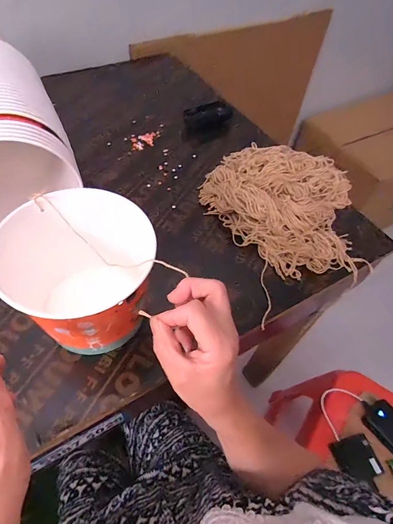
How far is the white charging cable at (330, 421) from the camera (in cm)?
69.7
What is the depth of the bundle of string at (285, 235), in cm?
50.8
